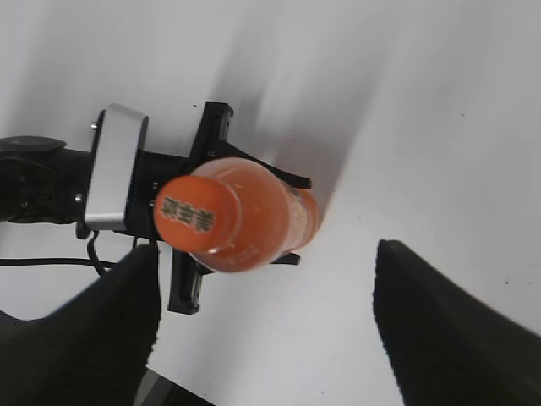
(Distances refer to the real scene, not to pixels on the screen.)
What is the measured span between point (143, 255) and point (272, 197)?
0.319 feet

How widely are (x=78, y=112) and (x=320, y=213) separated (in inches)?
10.91

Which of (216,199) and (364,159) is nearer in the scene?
(216,199)

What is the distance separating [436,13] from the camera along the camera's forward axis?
13.91 inches

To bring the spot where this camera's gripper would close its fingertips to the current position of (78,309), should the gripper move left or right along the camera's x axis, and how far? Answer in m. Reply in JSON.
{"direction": "left", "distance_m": 0.038}

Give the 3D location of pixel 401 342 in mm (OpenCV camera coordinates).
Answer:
(31, 37, 101)

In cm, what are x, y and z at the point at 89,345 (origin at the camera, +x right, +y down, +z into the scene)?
(-3.4, 2.9, 7.8)

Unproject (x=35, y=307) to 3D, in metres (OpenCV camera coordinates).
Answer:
(-0.258, 0.131, 0.455)

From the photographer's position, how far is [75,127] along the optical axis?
442mm

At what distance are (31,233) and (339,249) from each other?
332 millimetres

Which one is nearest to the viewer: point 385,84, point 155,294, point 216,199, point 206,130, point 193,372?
point 155,294

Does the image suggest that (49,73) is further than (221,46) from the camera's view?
Yes

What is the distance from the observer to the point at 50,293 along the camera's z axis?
0.450 meters

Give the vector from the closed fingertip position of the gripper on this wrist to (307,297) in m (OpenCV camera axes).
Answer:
(0.033, 0.075, 0.260)

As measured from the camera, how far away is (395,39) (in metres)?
0.361

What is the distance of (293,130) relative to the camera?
38.4 centimetres

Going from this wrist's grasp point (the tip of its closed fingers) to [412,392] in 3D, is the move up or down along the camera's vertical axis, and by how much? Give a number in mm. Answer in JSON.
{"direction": "down", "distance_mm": 22}

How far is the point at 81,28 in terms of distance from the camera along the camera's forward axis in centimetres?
43.9

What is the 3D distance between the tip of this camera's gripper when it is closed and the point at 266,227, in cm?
6.7

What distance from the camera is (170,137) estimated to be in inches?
16.34

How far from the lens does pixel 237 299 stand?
39.7 centimetres

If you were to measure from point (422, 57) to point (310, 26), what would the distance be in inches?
4.02

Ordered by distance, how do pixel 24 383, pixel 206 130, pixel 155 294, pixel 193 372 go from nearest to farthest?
pixel 24 383 < pixel 155 294 < pixel 206 130 < pixel 193 372

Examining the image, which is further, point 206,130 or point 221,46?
point 221,46

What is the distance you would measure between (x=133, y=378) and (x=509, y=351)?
8.2 centimetres

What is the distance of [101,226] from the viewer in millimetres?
237

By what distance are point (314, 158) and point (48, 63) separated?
307 mm
